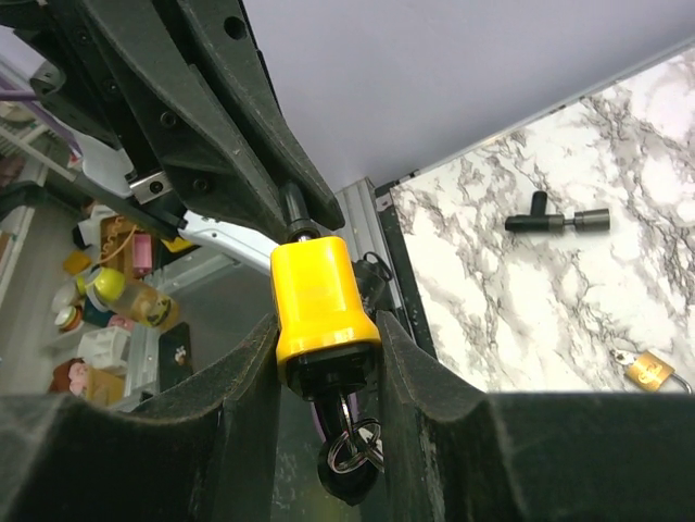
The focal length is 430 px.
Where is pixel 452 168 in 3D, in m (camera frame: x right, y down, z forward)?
(0.173, -0.161, 0.723)

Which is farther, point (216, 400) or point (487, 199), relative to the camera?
point (487, 199)

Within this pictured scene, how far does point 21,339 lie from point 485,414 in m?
2.654

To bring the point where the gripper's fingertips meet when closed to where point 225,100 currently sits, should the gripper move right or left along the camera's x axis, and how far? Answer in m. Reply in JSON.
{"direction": "left", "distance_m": 0.040}

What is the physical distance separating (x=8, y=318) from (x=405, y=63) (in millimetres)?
2361

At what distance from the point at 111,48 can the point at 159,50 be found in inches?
0.85

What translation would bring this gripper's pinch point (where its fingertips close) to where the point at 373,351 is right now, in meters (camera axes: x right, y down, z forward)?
(0.012, 0.004, -0.034)

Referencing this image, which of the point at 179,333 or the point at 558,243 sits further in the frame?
the point at 179,333

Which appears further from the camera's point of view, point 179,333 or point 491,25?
point 179,333

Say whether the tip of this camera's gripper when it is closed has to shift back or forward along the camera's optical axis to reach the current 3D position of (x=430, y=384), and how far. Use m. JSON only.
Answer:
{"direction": "back", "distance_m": 0.066}

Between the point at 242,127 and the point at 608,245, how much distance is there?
53.5 centimetres

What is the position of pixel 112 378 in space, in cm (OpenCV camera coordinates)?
(-102.2, 49.6, 181.3)

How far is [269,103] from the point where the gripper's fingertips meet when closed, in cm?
8.0

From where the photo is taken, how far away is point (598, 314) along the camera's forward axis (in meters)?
0.509

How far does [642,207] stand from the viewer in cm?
54.4

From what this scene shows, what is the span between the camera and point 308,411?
2.056ft

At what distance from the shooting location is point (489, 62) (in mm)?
647

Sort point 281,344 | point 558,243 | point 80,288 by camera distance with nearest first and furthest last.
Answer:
point 281,344 → point 558,243 → point 80,288

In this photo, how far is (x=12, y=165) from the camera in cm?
229.6

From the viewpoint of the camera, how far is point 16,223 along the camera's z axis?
2029mm

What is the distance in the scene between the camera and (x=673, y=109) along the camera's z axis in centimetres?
58.8

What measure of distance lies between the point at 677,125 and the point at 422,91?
354mm

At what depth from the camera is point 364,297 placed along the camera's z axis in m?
0.527

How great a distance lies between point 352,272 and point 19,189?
2.633 metres

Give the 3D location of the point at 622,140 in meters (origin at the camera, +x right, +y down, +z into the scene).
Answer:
(0.388, -0.174, 0.600)

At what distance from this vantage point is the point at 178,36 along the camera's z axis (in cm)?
16.0

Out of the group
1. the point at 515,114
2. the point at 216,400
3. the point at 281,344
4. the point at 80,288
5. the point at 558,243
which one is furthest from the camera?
the point at 80,288
